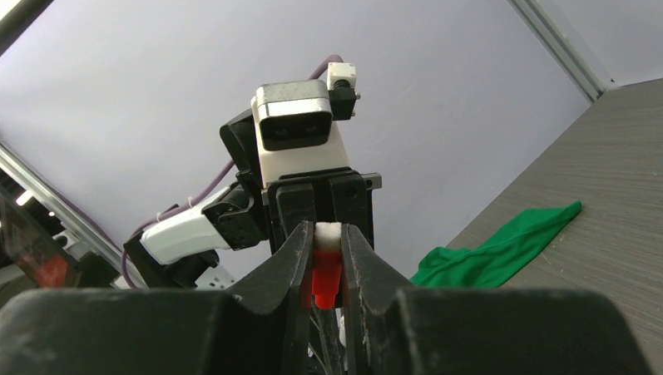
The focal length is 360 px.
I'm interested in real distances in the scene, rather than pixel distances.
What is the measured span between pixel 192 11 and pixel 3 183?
534mm

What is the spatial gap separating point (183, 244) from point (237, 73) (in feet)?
1.445

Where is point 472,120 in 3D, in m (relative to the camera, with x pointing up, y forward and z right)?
(0.149, 0.802, 0.315)

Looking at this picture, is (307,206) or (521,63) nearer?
(307,206)

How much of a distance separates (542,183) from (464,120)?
21.6 centimetres

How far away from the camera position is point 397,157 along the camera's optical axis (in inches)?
31.43

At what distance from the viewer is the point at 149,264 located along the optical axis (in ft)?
1.585

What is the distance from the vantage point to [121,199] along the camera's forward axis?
0.769 m

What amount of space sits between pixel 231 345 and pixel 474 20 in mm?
890

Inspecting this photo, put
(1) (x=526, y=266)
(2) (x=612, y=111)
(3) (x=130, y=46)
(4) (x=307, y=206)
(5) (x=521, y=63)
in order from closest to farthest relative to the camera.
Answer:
(4) (x=307, y=206) < (1) (x=526, y=266) < (2) (x=612, y=111) < (3) (x=130, y=46) < (5) (x=521, y=63)

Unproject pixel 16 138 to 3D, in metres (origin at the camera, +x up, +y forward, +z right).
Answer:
(0.102, 0.742, -0.654)

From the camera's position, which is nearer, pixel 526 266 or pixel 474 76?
pixel 526 266

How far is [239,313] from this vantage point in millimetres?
41

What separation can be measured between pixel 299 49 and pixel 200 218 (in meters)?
0.496

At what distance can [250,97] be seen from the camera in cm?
76.5

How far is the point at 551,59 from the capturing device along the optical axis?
80.1 centimetres

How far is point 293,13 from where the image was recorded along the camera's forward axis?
2.456ft

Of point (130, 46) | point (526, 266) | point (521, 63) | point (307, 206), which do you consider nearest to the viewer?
point (307, 206)

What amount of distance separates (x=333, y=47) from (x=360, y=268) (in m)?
0.739

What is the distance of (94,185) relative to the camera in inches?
30.00

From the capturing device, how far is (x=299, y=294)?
3.30 inches

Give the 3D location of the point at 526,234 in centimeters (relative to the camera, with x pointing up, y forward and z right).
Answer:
(-7.2, 54.8, 30.1)
